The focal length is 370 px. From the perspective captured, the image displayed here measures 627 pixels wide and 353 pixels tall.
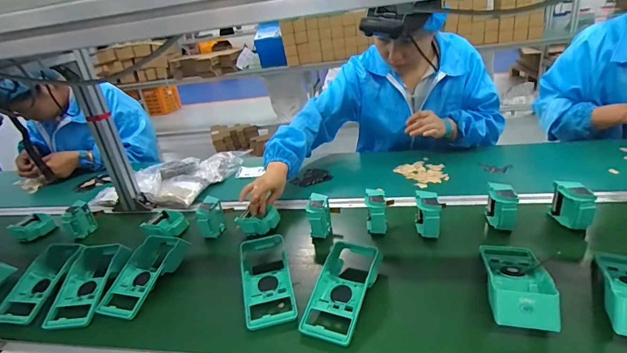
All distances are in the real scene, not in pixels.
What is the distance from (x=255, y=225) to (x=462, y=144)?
2.097ft

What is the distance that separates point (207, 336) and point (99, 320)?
20.9cm

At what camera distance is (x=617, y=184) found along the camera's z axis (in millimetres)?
789

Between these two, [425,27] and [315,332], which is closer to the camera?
[315,332]

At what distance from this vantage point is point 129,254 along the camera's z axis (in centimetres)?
74.4

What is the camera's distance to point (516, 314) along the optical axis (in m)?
0.487

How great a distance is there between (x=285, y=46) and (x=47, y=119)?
6.337ft

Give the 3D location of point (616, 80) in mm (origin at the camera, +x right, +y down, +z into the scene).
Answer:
(809, -255, 985)

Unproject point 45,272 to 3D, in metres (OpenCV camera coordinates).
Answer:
(-0.563, 0.201, 0.775)

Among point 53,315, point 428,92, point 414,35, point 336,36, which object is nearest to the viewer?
point 53,315

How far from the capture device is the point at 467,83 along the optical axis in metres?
1.049

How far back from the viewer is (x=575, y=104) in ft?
3.407

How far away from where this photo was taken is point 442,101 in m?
1.052

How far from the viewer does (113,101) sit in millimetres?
1285

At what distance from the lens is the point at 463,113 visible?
1.013 metres

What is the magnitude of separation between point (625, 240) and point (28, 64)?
1.191 metres

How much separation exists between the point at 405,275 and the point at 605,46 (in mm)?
870

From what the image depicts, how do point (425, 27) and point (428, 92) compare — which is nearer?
point (425, 27)

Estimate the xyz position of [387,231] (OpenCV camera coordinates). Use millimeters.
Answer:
(150, 111, 750)

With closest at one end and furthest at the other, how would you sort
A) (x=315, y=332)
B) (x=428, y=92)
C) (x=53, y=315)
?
1. (x=315, y=332)
2. (x=53, y=315)
3. (x=428, y=92)

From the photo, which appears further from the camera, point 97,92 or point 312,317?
point 97,92

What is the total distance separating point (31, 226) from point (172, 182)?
0.363m

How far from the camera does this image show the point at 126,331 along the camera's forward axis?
26.96 inches
